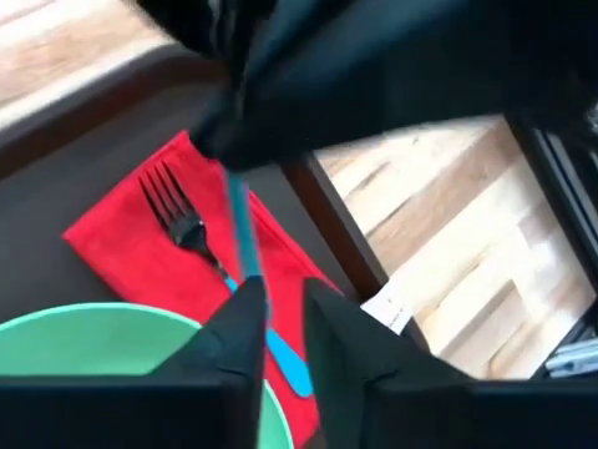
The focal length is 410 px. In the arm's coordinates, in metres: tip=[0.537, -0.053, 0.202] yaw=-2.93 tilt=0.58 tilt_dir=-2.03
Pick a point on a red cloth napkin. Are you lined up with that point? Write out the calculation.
Red cloth napkin: at (162, 276)
Going straight down, the gripper lands at: (289, 298)
Offset right in the image ≈ -0.004 m
Offset up in the image ≈ 0.003 m
Image right, in the arm's axes = (cos(yaw), sin(yaw)) = (cos(-2.93), sin(-2.93)) = (-0.978, -0.210)
Image up, in the arm's axes = (-sin(yaw), cos(yaw)) = (0.210, -0.978)
Move = offset right * image right + offset up * image up = -0.004 * (-0.978, -0.210) + 0.003 * (0.210, -0.978) = (0.005, -0.002) m
Target = tip + move = (0.537, -0.053) + (0.005, -0.002) = (0.542, -0.055) m
Length of the move = sqrt(0.005^2 + (-0.002)^2) = 0.005 m
Lined up (within 0.02 m)? 0.005 < 0.02, so yes
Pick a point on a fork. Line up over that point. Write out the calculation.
Fork: at (176, 213)
Going straight down, the gripper lands at: (289, 298)
Offset right in the image ≈ 0.004 m
Offset up in the image ≈ 0.045 m
Image right, in the arm's axes = (cos(yaw), sin(yaw)) = (cos(-2.93), sin(-2.93)) = (-0.978, -0.210)
Image up, in the arm's axes = (-sin(yaw), cos(yaw)) = (0.210, -0.978)
Move = offset right * image right + offset up * image up = 0.004 * (-0.978, -0.210) + 0.045 * (0.210, -0.978) = (0.006, -0.045) m
Target = tip + move = (0.537, -0.053) + (0.006, -0.045) = (0.543, -0.098) m
Length of the move = sqrt(0.006^2 + (-0.045)^2) = 0.045 m
Lined up to begin with (within 0.02 m)? 0.045 >= 0.02, so no
